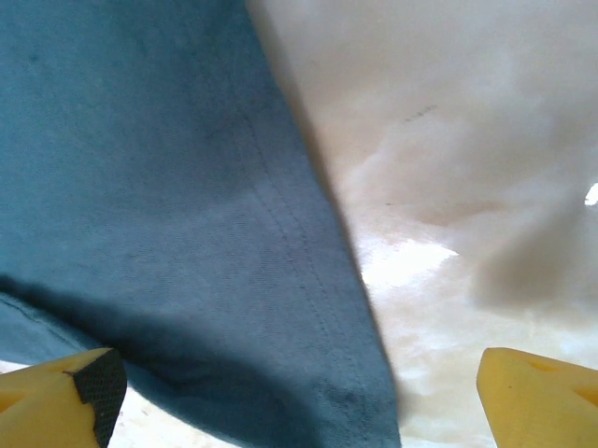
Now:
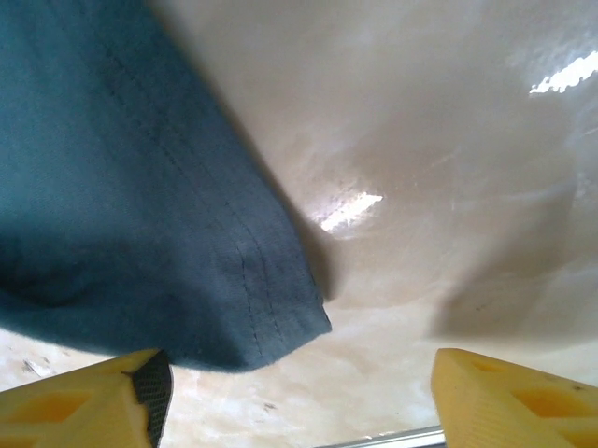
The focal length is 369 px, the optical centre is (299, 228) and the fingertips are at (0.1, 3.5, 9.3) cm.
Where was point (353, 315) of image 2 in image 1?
[413, 441]
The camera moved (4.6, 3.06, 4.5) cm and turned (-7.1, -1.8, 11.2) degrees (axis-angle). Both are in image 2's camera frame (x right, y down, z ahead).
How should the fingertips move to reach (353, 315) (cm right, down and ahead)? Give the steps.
In image 1: (413, 441)
Lens distortion: small
Corrected for the turn = (413, 441) rotated by (7.1, 1.8, -11.2) degrees = (452, 361)
Shift in x = 452 - 353 = 99 px
Pixels from centre = 452 - 299 = 153 px
Depth = (focal length × move right - pixels from centre × move ahead) / shift = (369 × 4.6 - 153 × 4.5) / 99 = (1697.4 - 688.5) / 99 = 1008.9 / 99 = 10.2 cm
Right of the camera = (x - centre x) × depth / focal length = (353 - 299) × 10.2 / 369 = 1.5 cm
Down from the camera = (y - centre y) × depth / focal length = (315 - 228) × 10.2 / 369 = 2.4 cm
Offset = (right, down, depth) - fingertips = (1.5, 2.4, 10.2) - (0.1, 3.5, 9.3) = (1.4, -1.1, 0.9) cm
Between the fingers? maybe
